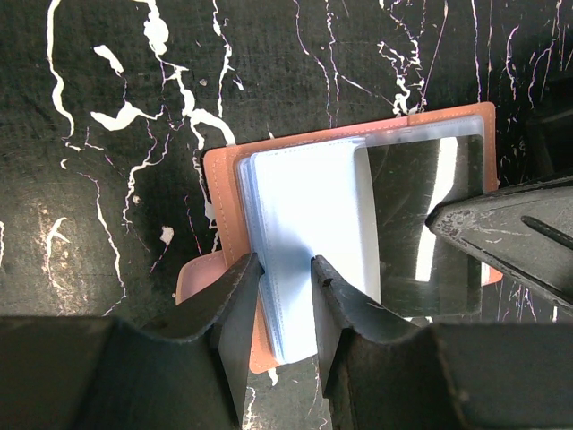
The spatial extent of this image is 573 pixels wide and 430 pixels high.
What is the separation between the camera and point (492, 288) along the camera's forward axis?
223mm

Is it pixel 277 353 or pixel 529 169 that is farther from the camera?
pixel 529 169

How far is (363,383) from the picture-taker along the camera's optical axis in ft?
0.182

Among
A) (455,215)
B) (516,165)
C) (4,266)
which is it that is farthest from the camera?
(516,165)

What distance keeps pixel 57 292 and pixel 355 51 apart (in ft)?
0.528

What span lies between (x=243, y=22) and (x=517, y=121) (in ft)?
0.562

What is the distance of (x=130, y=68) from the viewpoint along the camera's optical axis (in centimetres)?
12.7

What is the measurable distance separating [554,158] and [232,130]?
0.167 meters

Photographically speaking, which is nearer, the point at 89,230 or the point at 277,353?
the point at 89,230

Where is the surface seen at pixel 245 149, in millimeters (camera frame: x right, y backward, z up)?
(-18, -147, 29)

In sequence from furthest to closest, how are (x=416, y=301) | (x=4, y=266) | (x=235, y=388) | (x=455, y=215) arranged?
1. (x=416, y=301)
2. (x=455, y=215)
3. (x=4, y=266)
4. (x=235, y=388)

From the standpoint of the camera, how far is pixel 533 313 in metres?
0.243

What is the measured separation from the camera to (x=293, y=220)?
0.150 m

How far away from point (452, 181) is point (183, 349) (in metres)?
0.146

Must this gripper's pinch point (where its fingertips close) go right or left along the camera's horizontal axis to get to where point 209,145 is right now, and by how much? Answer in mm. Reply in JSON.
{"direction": "left", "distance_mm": 30}

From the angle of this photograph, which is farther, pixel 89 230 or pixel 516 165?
pixel 516 165

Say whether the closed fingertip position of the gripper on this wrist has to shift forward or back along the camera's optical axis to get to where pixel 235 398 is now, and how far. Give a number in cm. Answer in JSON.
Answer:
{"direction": "back", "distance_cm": 6.6}

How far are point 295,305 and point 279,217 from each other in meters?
0.042

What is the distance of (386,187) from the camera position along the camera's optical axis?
0.158 meters

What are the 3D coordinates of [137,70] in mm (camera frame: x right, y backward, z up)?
(-56, -128, 55)

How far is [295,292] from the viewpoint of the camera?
15.7 cm

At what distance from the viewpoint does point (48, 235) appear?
0.126 m

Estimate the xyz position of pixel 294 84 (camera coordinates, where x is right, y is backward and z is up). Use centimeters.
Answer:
(0.3, -15.2, 5.8)

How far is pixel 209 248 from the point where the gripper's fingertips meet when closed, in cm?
3.2

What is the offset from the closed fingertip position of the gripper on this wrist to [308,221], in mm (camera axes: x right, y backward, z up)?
(11, -3, 18)

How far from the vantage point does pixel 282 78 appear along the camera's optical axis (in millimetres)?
150

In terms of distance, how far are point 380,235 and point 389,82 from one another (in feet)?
0.245
